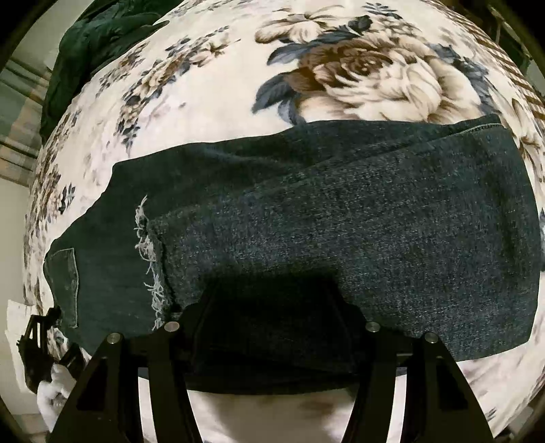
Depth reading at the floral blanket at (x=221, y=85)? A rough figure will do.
0.19 m
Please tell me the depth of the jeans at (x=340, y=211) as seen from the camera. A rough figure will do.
0.13 m
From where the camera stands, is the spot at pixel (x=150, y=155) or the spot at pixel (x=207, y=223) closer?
the spot at pixel (x=207, y=223)
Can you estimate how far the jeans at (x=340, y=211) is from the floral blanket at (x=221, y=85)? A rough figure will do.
0.19 m
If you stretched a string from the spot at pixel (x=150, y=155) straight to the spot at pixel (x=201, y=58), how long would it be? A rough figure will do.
0.17 m
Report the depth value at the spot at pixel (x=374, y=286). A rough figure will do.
0.12 m
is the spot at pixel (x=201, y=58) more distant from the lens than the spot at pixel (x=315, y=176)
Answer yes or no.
yes
